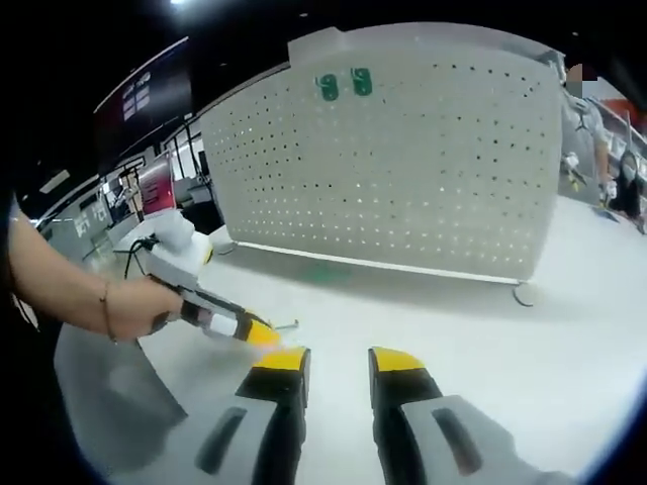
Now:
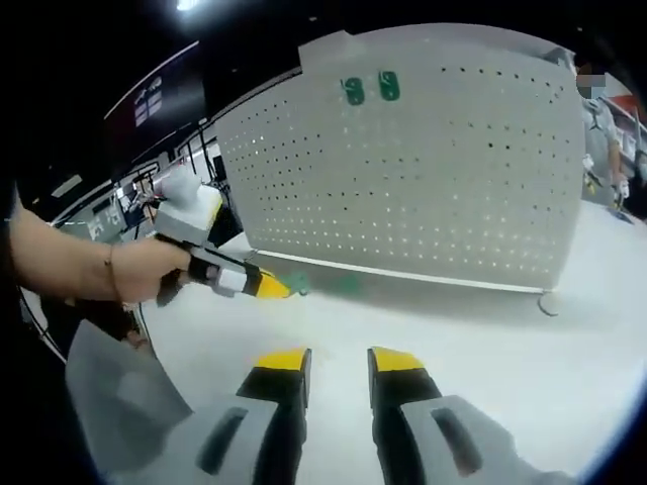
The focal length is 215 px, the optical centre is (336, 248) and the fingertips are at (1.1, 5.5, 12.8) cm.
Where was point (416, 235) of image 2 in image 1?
[393, 227]
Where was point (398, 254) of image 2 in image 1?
[375, 244]
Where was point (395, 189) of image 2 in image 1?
[371, 182]
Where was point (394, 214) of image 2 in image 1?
[372, 206]
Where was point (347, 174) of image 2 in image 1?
[323, 167]
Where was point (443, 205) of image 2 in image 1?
[418, 198]
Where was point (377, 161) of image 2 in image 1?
[351, 154]
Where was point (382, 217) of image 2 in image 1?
[360, 209]
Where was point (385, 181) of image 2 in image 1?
[360, 174]
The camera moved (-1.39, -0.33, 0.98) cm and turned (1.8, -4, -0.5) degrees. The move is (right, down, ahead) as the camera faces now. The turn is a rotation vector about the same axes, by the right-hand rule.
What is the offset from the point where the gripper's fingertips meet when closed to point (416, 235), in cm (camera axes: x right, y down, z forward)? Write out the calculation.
In image 1: (393, 227)
Lens distortion: small
Without the rotation = (393, 227) rotated by (-1.8, 4, 0.5) degrees = (409, 234)
Parallax in x = 409 - 416 = -7 px, too small to triangulate
Depth: about 32.3 cm
Right of the camera: about 12.5 cm
Down from the camera: about -2.0 cm
From the fingertips = (right, down, depth) - fingertips = (12.5, -2.0, 32.3) - (1.1, 5.5, 12.8) = (11.4, -7.5, 19.5) cm
Would the fingertips close on that exact spot? no
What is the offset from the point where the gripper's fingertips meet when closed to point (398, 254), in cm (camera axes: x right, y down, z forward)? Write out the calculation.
In image 1: (375, 244)
Lens distortion: small
Without the rotation = (375, 244) rotated by (-1.8, 4, 0.5) degrees = (391, 251)
Parallax in x = 391 - 398 = -7 px, too small to triangulate
Depth: about 35.7 cm
Right of the camera: about 10.6 cm
Down from the camera: about 1.0 cm
From the fingertips = (right, down, depth) - fingertips = (10.6, 1.0, 35.7) - (1.1, 5.5, 12.8) = (9.5, -4.5, 22.9) cm
Would the fingertips close on that exact spot? no
